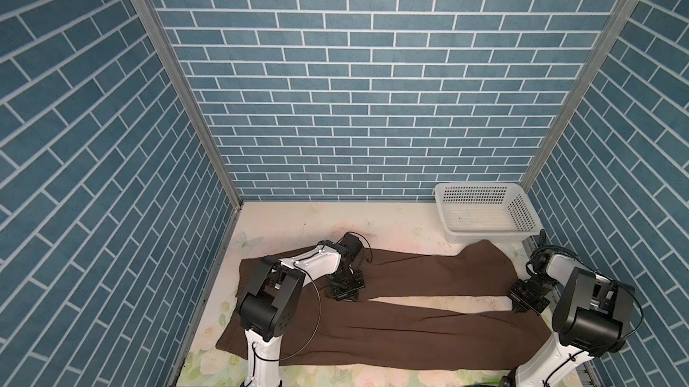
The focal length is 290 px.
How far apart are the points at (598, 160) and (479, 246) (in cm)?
41.9
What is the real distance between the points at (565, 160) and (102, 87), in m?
1.276
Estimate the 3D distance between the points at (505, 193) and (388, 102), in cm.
60.4
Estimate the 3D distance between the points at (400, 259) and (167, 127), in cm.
82.8
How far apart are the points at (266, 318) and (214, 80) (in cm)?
76.0
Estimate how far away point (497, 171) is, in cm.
116.0
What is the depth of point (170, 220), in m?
0.848
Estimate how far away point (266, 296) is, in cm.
55.1
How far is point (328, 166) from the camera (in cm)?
112.9
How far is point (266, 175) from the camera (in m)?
1.173
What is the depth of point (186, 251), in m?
0.923
